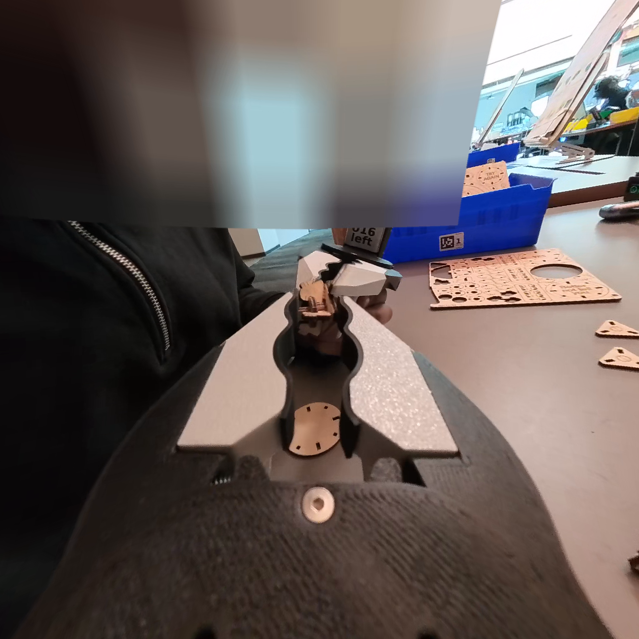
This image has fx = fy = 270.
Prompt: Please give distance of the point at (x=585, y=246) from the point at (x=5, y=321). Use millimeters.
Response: 648

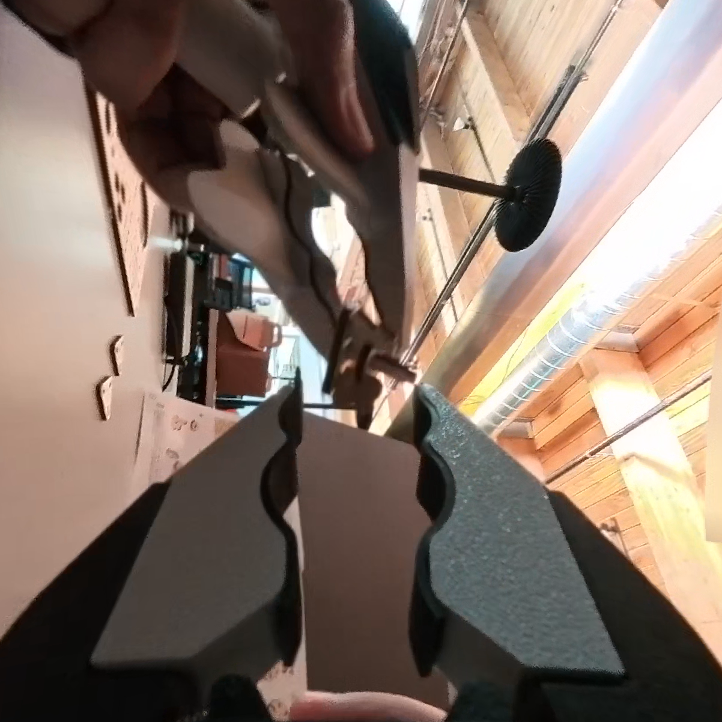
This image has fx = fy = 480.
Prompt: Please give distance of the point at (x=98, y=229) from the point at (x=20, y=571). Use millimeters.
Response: 197

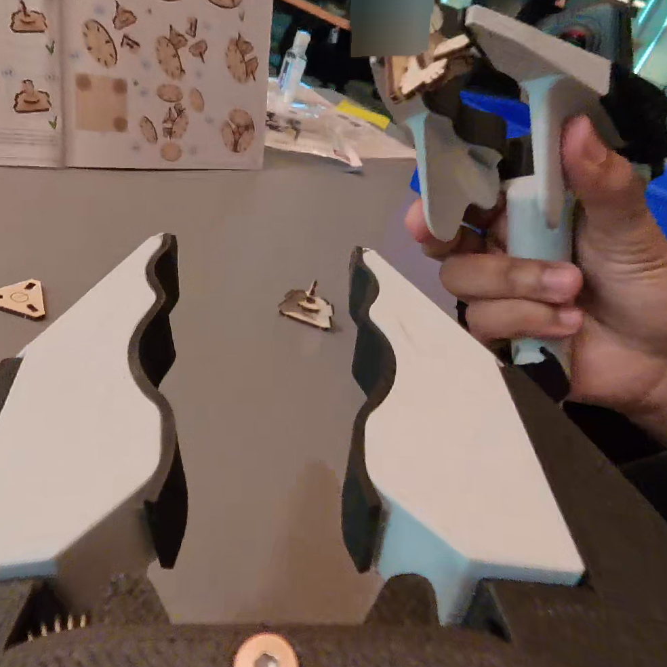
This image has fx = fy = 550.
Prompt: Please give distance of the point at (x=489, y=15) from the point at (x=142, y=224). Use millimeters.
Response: 246

